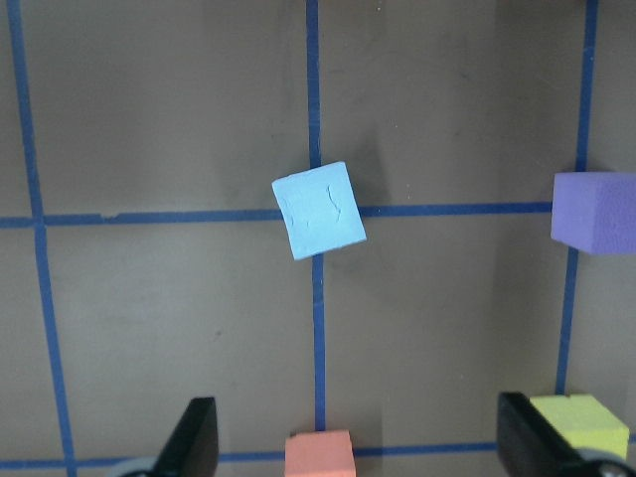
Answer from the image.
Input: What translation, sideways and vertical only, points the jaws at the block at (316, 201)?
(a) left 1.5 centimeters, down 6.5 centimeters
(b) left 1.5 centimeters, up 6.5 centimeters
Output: b
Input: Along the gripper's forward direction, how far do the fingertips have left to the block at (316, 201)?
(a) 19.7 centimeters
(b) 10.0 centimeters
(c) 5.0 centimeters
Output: a
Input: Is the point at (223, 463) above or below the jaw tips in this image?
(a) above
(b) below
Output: b
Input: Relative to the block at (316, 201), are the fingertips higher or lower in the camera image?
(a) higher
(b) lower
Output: b
